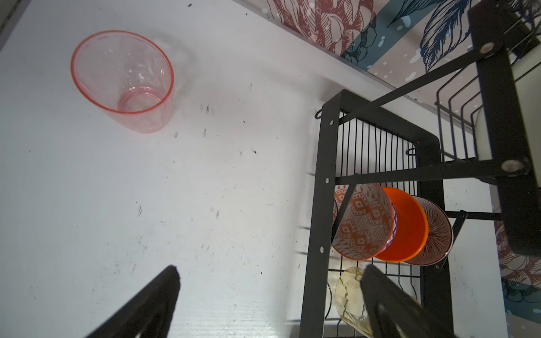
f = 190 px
Prompt: Distance, pixel (446, 248) to pixel (367, 34) (centimetres)?
Response: 41.6

Prompt: Roughly how far is pixel (255, 26) from pixel (415, 153) in the actual scene (centimetres)?
Response: 44.9

Prompt: Of the two, pixel (367, 34) and pixel (86, 317), which is closest to the camera?
Response: pixel (86, 317)

Prompt: what is distance of pixel (446, 248) to the camera
Measure in centimetres.
Response: 29.0

Prompt: Please tell me the depth of pixel (274, 313) as seen from the camera. Measure in centimetres.
Response: 28.8

Prompt: Guess how far pixel (261, 84) is from the lens. Measure in centimetres.
Response: 34.9

